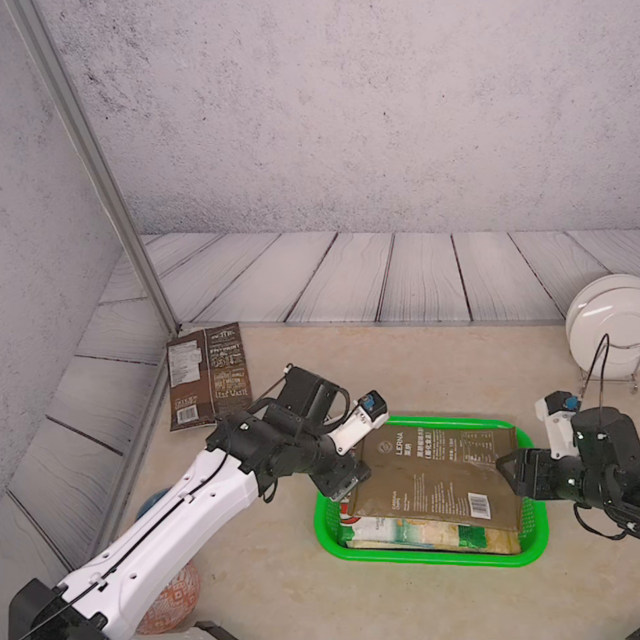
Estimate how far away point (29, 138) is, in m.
0.782
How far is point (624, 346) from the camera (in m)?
1.011
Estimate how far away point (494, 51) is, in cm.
82.3
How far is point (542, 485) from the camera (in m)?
0.675
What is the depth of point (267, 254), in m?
1.125
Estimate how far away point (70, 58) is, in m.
0.823
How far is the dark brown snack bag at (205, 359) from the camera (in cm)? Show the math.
Real size ≈ 16.8 cm
Opposite edges: (167, 366), (243, 352)
Size in the image = √((243 − 167)² + (366 − 352)²) = 77 px
Focal length ≈ 510 px
Distance from the camera = focal length × real size / size in the image = 510 × 16.8 / 77 = 111.3 cm
